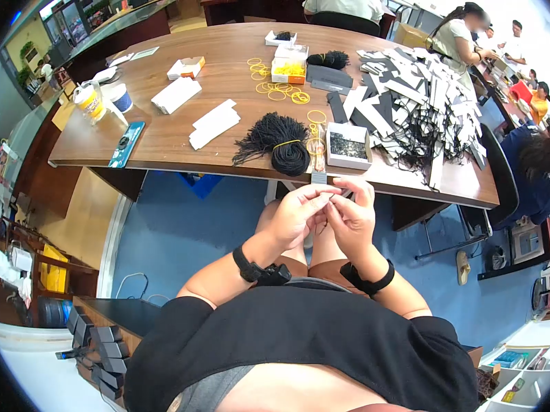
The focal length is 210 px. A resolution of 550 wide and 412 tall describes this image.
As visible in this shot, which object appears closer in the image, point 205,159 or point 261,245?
point 261,245

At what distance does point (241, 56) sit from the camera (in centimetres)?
61.7

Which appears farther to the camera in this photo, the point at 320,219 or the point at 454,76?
the point at 454,76

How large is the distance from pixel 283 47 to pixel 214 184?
763 millimetres

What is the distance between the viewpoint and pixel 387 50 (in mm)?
582

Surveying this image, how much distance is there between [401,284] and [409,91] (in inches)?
18.54

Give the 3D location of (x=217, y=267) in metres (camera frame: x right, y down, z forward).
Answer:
(-0.097, 0.103, 0.339)

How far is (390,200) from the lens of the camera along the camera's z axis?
1168mm

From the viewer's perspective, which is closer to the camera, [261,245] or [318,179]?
[261,245]

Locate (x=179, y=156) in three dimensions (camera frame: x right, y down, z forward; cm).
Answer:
(-22.8, -11.5, 46.2)

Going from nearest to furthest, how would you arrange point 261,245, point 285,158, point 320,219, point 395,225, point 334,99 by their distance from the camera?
point 261,245, point 320,219, point 285,158, point 334,99, point 395,225

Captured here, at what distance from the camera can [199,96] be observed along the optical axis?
0.545m

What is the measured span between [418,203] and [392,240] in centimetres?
29.1

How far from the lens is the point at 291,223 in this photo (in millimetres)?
305

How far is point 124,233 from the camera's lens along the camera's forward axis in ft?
3.727

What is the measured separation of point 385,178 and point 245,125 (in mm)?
354

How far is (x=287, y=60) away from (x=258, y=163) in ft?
1.326

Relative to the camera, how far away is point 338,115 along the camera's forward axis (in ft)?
1.600

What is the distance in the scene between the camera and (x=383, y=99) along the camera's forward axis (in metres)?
0.454

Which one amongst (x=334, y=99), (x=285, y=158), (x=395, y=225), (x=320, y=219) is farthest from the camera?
(x=395, y=225)

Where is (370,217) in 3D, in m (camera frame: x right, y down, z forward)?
(0.145, 0.018, 0.299)

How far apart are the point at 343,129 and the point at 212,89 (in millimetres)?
401

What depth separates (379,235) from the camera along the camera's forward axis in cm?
117.3
